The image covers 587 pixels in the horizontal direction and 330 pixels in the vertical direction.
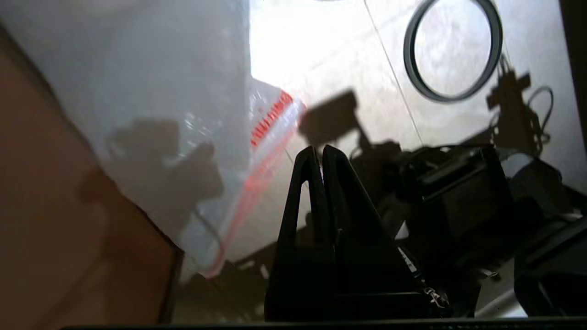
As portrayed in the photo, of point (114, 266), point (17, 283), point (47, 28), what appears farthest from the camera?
point (47, 28)

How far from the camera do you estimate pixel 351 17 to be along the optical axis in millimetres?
658

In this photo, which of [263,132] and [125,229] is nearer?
[125,229]

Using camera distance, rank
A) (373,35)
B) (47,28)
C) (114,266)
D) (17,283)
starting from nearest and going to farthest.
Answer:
1. (17,283)
2. (114,266)
3. (47,28)
4. (373,35)

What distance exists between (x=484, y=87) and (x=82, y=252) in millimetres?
898

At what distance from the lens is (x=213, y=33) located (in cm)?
37.9

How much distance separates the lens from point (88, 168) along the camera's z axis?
0.46 meters

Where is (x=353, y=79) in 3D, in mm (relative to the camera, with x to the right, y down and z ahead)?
(143, -210, 687)

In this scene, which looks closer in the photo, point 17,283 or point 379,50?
point 17,283

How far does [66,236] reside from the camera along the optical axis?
0.33 m

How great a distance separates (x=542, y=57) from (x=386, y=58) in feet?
1.49

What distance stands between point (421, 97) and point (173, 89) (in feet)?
1.91

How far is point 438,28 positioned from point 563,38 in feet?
1.23

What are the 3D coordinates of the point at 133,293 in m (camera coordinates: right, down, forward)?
(-0.200, 0.154, 0.382)

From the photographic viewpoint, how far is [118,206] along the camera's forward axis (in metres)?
0.47

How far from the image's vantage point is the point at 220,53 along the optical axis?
1.303 ft

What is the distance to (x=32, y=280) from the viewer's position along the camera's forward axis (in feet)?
0.87

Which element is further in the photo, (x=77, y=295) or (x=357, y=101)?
(x=357, y=101)

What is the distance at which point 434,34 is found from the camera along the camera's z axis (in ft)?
2.31

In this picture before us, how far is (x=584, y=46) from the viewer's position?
799 mm

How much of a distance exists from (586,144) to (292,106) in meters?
0.90

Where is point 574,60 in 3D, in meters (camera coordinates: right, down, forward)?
(0.767, -0.300, 0.802)

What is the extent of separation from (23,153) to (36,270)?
0.531ft
